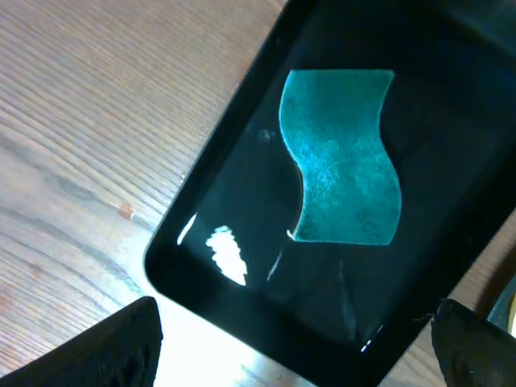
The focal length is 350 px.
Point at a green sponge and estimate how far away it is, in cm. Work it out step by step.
Location: (331, 102)
Edge pixels: (335, 70), (345, 242)
Apparent span = √((345 − 335)² + (242 − 70)²) = 172 px
Actual span ≈ 11.3 cm
Distance from the camera = focal length × actual span ÷ apparent span = 350 × 11.3 ÷ 172 = 23.0 cm
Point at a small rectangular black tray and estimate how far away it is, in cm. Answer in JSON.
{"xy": [324, 302], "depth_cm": 27.9}
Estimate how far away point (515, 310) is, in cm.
25.9
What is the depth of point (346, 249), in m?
0.27
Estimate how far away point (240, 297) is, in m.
0.28
